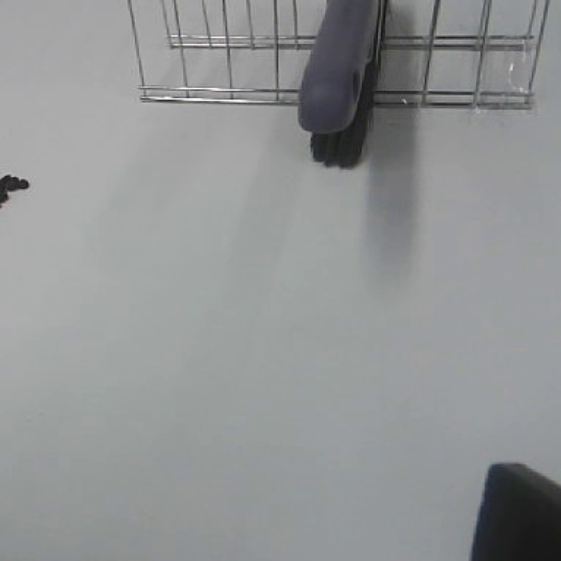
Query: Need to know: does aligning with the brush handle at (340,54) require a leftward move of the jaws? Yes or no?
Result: No.
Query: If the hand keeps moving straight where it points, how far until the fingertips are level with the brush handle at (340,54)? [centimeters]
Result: About 28.9 cm.
